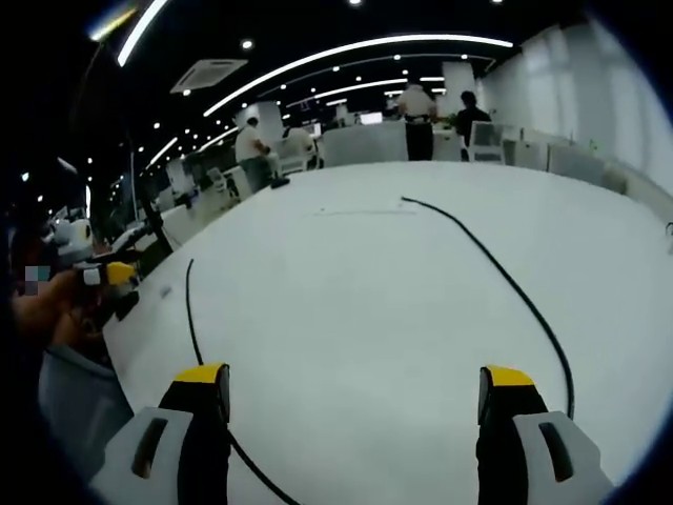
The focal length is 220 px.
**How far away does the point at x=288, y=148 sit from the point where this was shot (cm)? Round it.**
319 cm.

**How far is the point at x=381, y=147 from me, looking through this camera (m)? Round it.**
1.05 m.

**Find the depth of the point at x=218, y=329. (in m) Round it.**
0.28 m.

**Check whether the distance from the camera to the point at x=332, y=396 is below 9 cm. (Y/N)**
N.

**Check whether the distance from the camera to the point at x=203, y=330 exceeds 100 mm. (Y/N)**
Y.

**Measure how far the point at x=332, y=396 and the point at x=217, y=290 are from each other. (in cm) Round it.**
30 cm.

